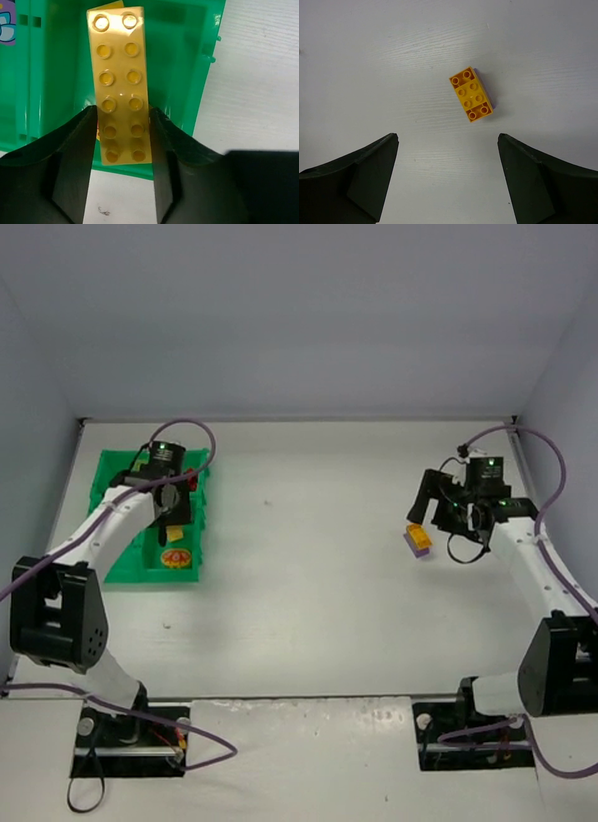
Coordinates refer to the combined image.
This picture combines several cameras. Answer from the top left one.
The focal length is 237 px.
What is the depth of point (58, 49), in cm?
18.0
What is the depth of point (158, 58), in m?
0.228
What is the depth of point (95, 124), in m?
0.138
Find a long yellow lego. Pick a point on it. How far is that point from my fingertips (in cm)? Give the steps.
Where the fingertips would meet: pixel (122, 112), depth ≈ 14.9 cm
Long yellow lego: pixel (118, 81), depth ≈ 13.5 cm
Ahead = object depth - fingertip depth = 13.5 - 14.9 = -1.4 cm
Right of the fingertips ≈ -0.1 cm
Down from the fingertips ≈ -1.9 cm
Total distance = sqrt(ahead^2 + right^2 + down^2) = sqrt((-1.4)^2 + (-0.1)^2 + (-1.9)^2) = 2.4 cm
